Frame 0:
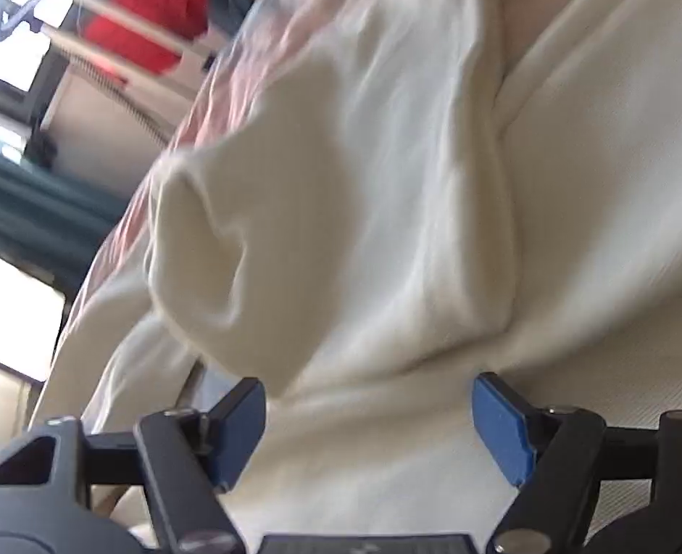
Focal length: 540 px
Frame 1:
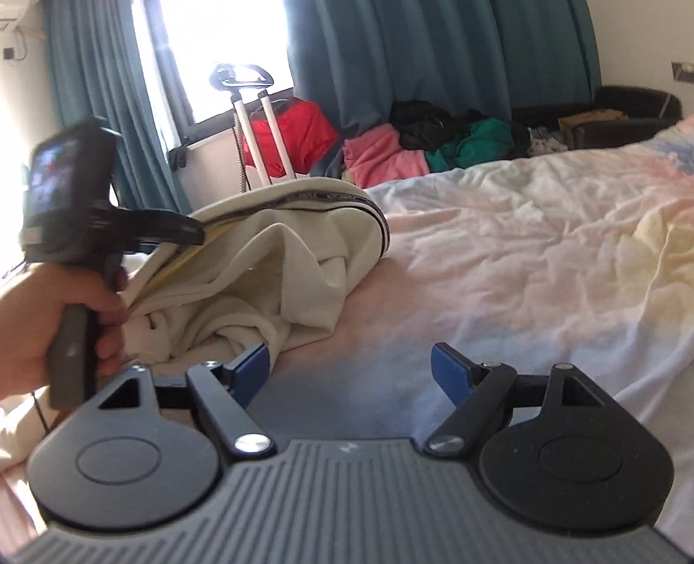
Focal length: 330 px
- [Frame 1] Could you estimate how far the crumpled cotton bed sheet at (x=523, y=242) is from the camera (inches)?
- 13.5 inches
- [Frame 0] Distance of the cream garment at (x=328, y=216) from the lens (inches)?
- 10.8 inches
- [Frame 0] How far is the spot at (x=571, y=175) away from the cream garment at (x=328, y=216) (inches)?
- 5.2 inches
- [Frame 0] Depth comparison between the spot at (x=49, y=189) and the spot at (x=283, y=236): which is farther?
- the spot at (x=49, y=189)
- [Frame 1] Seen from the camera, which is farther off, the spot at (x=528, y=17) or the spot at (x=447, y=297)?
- the spot at (x=528, y=17)
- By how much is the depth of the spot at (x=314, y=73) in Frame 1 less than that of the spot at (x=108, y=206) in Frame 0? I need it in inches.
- 18.6 inches
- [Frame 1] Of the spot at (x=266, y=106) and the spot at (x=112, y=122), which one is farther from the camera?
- the spot at (x=112, y=122)
